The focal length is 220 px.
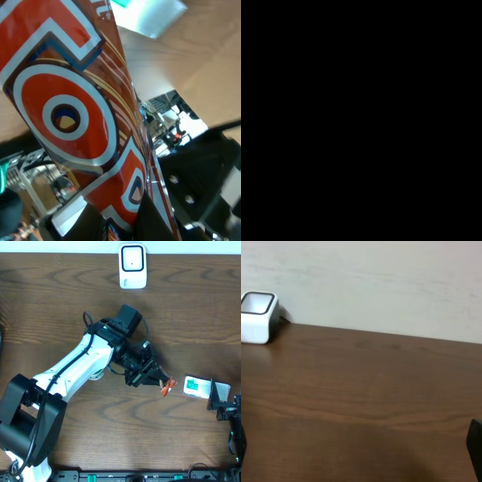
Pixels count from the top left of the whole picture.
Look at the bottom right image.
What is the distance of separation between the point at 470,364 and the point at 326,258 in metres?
0.412

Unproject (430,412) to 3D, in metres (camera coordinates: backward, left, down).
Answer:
(-0.348, -0.108, 0.080)

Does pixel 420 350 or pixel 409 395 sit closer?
pixel 409 395

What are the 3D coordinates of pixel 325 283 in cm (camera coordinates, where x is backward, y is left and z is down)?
(-54.3, 8.9, -19.4)

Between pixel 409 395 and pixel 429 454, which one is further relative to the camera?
pixel 409 395

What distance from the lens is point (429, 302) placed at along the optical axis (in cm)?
55.7

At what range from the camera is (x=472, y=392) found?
0.404 meters

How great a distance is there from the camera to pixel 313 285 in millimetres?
547

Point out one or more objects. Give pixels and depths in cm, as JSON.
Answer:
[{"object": "white scanner", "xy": [253, 316], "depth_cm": 45.1}]

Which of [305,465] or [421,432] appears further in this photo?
[421,432]

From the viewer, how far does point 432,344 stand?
562 millimetres

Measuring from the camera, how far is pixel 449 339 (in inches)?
23.77

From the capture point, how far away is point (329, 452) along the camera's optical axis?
26.7 centimetres

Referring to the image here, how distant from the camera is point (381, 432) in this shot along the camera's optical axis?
30.3cm

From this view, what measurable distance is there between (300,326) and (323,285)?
0.123 m

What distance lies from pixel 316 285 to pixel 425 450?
0.447m

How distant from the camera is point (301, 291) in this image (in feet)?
1.816

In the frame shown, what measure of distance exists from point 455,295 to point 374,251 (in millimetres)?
227
